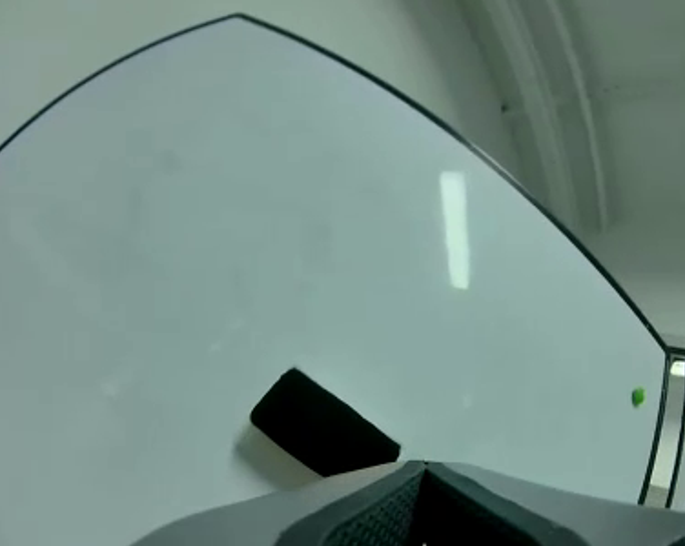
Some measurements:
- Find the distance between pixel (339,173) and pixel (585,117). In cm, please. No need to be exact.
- 205cm.
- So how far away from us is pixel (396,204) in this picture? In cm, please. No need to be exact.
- 33cm.
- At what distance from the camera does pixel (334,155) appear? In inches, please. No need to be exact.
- 14in.
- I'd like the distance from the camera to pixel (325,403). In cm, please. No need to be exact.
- 19cm.
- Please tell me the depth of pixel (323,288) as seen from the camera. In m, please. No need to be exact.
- 0.27m.
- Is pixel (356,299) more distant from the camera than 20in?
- No.
